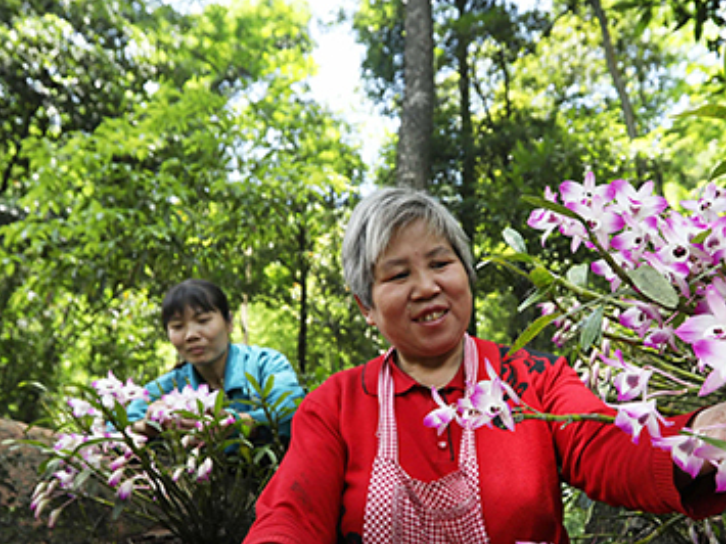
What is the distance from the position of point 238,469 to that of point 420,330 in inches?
46.9

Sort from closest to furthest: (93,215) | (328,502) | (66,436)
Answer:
(328,502) → (66,436) → (93,215)

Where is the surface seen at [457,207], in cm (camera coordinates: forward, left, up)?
(992, -136, 86)

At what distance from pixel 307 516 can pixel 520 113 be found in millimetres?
11127

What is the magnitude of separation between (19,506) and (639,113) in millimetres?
12424

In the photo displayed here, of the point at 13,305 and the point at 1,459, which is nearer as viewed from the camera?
the point at 1,459

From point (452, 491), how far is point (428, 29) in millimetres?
4612

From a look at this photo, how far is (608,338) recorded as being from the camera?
977 millimetres

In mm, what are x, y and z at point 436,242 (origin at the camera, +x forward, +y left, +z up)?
(1505, -164, 58)

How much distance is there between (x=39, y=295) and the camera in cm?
740

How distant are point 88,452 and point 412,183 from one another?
9.84ft

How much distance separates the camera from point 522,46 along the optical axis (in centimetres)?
1184

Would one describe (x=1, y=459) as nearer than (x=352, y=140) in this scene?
Yes

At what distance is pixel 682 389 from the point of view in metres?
0.88

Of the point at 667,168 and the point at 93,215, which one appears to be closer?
the point at 93,215

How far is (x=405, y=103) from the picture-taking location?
5.09 meters

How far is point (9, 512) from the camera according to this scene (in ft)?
7.88

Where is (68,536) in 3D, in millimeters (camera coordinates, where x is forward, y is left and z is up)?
(2398, 912, -857)

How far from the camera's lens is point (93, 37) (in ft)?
28.7

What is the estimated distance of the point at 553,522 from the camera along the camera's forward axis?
1.31 meters

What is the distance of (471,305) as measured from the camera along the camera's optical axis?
153 centimetres

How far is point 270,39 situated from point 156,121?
18.0ft

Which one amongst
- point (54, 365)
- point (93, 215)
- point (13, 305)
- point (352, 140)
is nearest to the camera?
point (93, 215)
